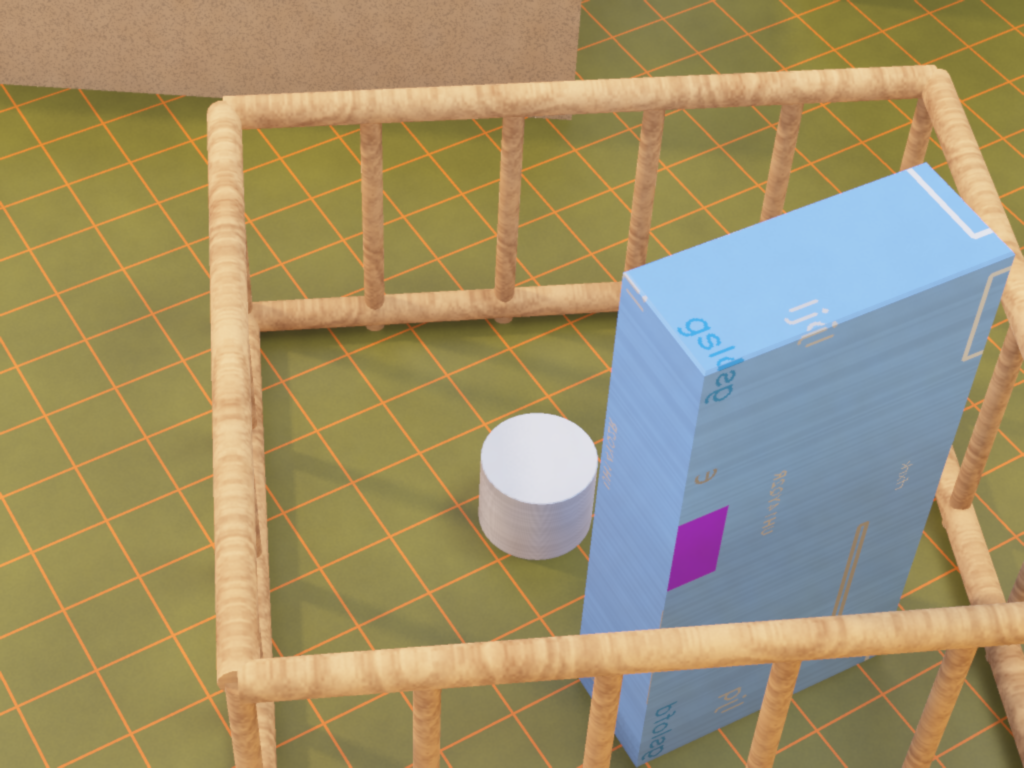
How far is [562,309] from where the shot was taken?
0.720 meters

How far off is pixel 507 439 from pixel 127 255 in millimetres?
187

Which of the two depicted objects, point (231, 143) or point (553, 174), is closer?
point (231, 143)

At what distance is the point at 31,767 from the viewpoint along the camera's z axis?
0.594 metres

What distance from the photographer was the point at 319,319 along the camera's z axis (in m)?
0.710

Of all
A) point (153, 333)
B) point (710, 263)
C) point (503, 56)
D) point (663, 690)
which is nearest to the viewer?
point (710, 263)

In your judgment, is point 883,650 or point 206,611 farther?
point 206,611

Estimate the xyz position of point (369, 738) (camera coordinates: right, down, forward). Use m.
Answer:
(-0.045, 0.112, 0.606)

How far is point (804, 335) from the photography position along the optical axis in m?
0.472

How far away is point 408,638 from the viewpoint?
631mm

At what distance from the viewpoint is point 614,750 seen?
1.990 feet

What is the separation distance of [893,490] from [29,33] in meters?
0.419

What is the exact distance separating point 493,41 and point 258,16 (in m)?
0.095

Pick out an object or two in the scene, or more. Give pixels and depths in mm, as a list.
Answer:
- box (782,431): 499 mm

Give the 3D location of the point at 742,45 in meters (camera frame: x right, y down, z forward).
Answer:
(0.101, -0.148, 0.840)

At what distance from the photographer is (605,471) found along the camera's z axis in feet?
1.774

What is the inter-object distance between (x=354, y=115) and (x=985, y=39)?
0.342 meters

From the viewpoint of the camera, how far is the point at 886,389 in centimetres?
51.1
